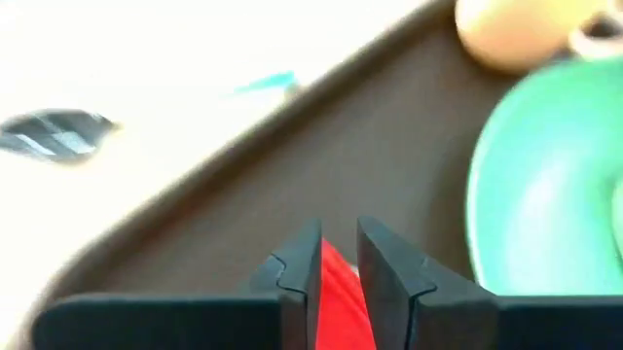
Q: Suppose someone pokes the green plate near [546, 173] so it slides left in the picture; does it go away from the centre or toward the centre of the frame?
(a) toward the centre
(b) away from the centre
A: (a) toward the centre
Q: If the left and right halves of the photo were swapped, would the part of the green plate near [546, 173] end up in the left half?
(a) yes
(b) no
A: (a) yes
